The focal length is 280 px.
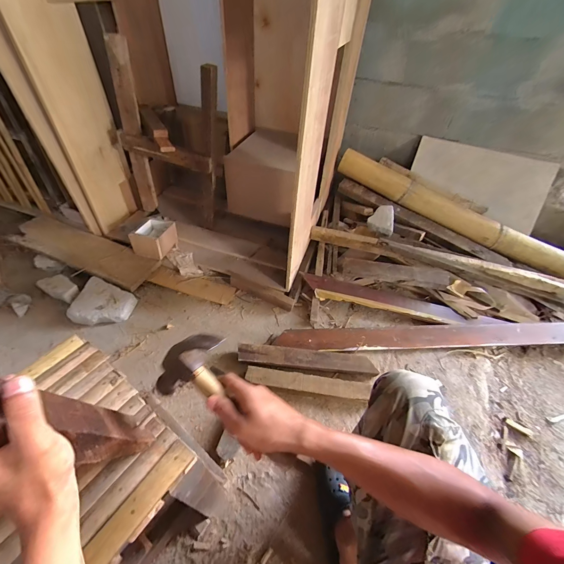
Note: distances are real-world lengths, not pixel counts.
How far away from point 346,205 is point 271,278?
22.61 inches

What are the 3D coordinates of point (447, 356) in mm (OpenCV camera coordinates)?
(618, 279, 1047)

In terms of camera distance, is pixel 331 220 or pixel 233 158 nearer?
pixel 233 158

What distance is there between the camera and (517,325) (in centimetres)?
117.0

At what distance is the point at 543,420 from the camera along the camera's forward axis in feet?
3.164

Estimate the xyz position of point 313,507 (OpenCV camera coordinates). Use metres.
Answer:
(0.081, 0.580, 0.723)

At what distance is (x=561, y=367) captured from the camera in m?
1.124

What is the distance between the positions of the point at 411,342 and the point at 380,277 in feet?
0.988

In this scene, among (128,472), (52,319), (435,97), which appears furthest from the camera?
(435,97)

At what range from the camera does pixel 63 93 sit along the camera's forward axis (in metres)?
0.990

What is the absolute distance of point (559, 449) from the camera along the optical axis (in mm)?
905

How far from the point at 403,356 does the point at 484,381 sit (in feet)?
0.957

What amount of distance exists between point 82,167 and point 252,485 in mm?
1318

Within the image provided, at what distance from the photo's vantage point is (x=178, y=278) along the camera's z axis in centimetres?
122.3

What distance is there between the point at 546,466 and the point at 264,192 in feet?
4.422

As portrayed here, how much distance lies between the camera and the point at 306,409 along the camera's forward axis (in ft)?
2.917

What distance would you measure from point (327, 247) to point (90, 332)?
1.025 meters

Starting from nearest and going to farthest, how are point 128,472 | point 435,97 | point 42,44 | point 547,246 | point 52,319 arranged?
point 128,472
point 42,44
point 52,319
point 435,97
point 547,246

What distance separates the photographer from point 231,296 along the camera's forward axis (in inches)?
46.59

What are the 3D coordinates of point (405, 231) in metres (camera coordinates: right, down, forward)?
(0.610, -0.248, 1.389)

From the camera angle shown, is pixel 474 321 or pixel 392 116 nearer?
pixel 474 321

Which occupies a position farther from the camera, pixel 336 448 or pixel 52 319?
pixel 52 319

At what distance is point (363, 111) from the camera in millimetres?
1395
